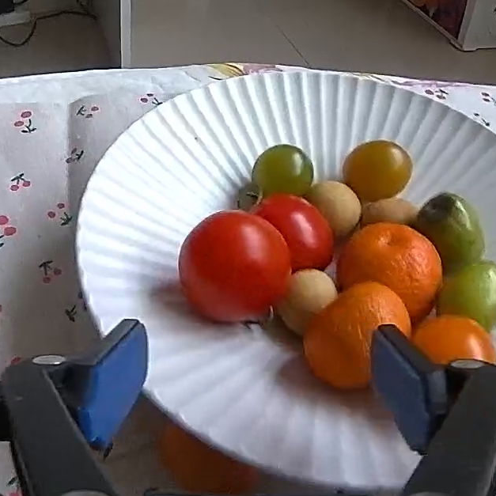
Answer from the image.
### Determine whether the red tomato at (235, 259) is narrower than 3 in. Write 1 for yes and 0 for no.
1

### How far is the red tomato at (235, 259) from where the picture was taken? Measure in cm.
19.5 cm

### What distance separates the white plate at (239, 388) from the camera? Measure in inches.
7.4 in

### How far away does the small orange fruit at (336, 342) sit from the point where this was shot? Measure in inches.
7.3 in

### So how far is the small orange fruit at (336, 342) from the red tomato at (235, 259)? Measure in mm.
43 mm

